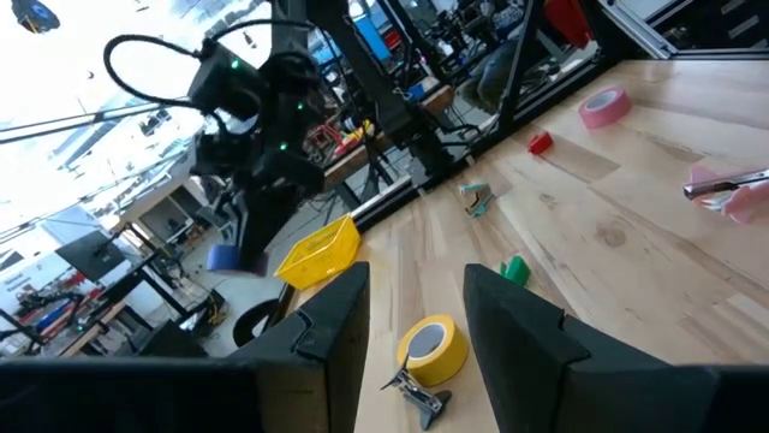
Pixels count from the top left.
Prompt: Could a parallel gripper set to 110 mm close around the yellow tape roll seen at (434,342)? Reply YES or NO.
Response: YES

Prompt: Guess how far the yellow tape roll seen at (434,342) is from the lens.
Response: Approximately 35 cm.

